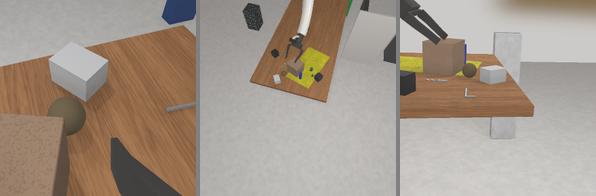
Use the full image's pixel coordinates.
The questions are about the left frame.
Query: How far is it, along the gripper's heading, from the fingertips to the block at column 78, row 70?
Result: About 0.146 m.
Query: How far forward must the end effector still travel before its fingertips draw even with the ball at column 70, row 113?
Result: About 0.096 m.
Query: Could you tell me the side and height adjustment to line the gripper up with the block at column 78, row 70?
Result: Right by 0.028 m and up by 0.036 m.
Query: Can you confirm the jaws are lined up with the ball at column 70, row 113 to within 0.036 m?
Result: Yes.
